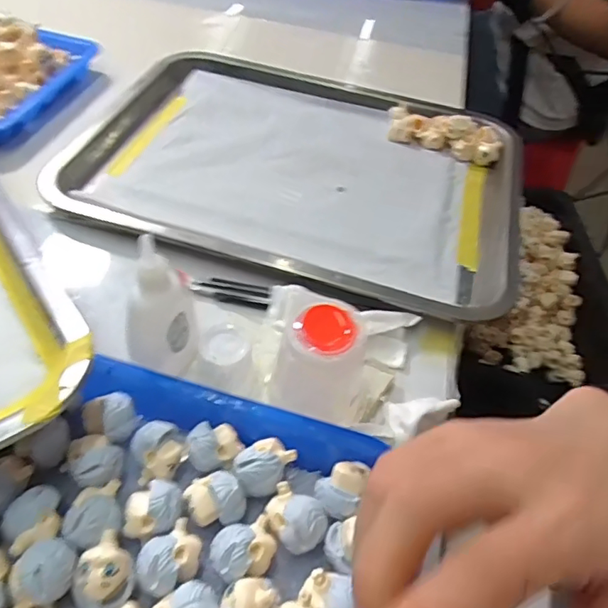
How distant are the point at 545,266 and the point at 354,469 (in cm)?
52.0

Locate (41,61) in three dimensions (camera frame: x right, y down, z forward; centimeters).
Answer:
(-24.1, -22.3, 47.2)

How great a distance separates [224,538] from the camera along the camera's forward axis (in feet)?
0.76

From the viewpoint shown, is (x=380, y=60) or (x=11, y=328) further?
(x=380, y=60)

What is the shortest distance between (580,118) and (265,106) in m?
0.75

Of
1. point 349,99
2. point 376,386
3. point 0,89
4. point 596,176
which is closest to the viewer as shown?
point 376,386

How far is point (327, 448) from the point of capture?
26.7cm

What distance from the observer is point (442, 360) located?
0.34m

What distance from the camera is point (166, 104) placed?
498 millimetres

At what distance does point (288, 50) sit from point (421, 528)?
63.0 cm

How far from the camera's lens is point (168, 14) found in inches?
25.45

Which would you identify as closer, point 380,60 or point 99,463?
point 99,463

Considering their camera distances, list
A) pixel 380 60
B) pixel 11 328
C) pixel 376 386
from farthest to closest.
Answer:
1. pixel 380 60
2. pixel 376 386
3. pixel 11 328

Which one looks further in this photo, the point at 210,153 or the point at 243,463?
the point at 210,153

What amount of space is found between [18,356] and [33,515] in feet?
0.25

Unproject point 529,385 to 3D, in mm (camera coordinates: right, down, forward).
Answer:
(241, 87, 577)

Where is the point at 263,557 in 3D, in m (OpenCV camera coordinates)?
(-0.017, 0.109, 0.230)

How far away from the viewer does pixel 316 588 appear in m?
0.22

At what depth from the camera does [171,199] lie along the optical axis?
409 millimetres

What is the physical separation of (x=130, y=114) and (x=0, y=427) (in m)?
0.35

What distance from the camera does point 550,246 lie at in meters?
0.69

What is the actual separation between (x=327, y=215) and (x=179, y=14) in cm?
41.1

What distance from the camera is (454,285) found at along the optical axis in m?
0.38
